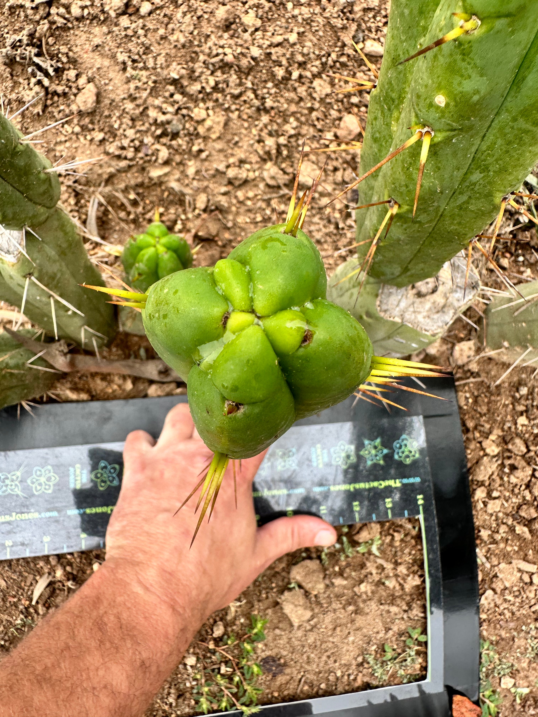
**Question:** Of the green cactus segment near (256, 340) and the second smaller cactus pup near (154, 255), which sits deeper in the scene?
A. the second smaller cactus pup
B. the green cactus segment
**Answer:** A

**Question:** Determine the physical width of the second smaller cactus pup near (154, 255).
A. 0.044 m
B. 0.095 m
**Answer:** A

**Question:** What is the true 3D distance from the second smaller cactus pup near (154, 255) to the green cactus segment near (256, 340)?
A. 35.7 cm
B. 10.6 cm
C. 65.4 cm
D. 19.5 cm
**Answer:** D

